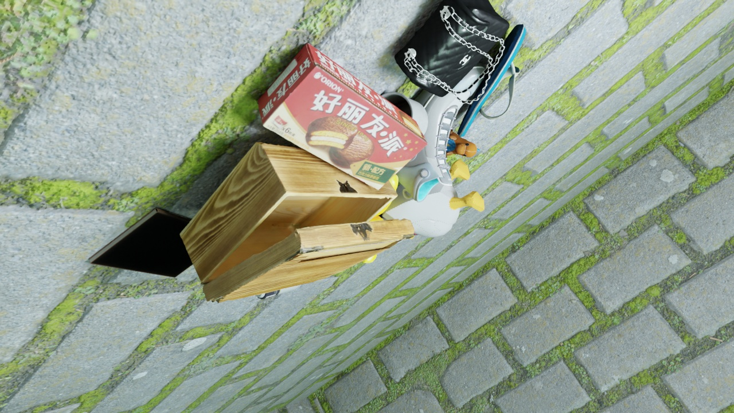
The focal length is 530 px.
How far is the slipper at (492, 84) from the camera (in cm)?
97.2
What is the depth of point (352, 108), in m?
0.73
